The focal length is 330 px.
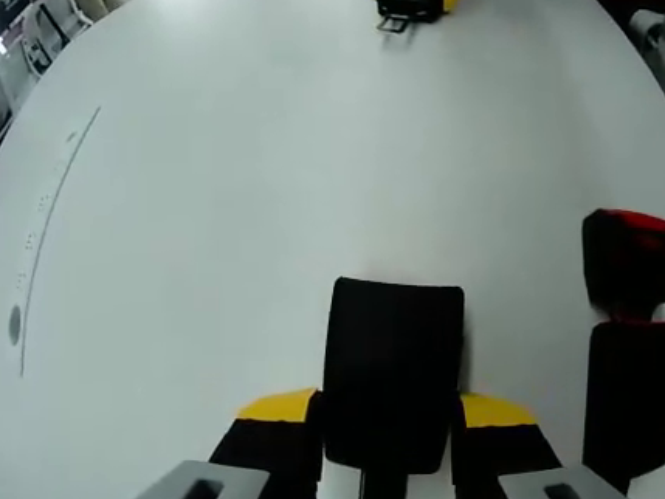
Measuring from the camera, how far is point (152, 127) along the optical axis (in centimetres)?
23.4

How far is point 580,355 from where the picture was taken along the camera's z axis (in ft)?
0.39

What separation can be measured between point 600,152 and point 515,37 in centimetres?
12.1

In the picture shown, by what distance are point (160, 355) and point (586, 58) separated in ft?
1.23

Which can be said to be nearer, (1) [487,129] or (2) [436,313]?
(2) [436,313]

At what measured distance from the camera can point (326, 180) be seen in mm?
177

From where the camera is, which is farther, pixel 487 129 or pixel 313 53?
pixel 313 53

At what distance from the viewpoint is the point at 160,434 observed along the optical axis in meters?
0.15

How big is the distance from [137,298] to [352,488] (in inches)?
6.45

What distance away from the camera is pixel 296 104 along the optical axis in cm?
20.3

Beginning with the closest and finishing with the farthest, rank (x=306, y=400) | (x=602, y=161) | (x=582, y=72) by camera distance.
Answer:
1. (x=306, y=400)
2. (x=602, y=161)
3. (x=582, y=72)

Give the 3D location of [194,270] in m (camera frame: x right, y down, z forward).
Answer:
(-0.080, 0.013, 0.177)

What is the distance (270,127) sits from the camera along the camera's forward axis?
0.657 feet

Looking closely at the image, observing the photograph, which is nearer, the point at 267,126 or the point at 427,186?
the point at 427,186

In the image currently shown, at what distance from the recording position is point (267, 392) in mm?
147

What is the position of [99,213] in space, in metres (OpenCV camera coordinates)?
(-0.192, -0.026, 0.217)

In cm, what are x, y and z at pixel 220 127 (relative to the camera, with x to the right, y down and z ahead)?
(-8.1, -8.4, 21.2)

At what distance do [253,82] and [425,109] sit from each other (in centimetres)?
13.2

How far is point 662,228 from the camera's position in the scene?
9.7cm

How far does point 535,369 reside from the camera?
0.12m

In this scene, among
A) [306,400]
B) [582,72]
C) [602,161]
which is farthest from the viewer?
[582,72]

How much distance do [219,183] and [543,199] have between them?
7.46 inches

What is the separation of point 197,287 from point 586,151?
245 mm
